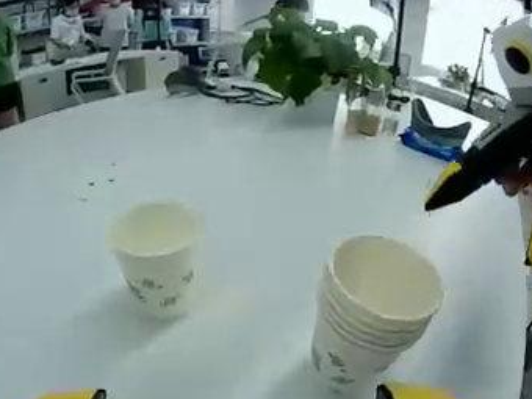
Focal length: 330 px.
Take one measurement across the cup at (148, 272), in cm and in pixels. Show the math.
Actual size ~ 9.5 cm
Endpoints: (143, 312), (159, 202)
Apparent size = sqrt((159 - 143)**2 + (312 - 202)**2) = 111 px
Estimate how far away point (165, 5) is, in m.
3.316
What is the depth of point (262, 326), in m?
0.283
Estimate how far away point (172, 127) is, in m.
0.716
